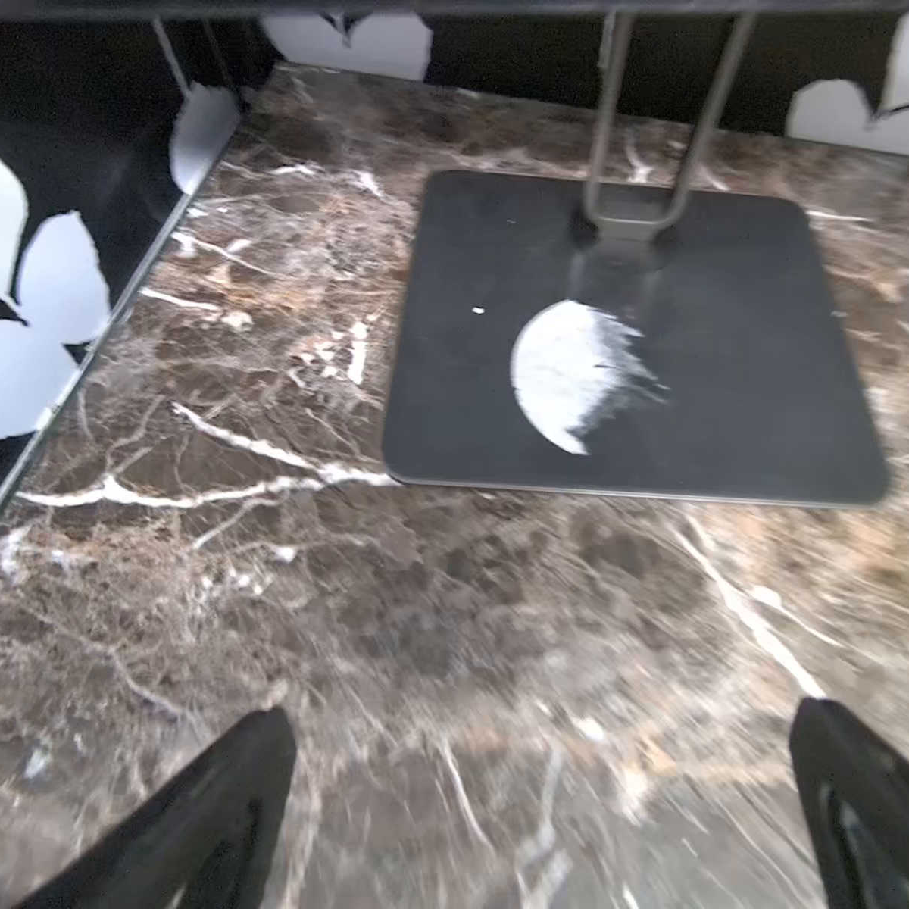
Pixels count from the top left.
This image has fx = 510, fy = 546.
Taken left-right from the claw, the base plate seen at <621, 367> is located 5 centimeters right.
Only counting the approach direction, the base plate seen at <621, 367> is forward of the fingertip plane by 20 centimeters.
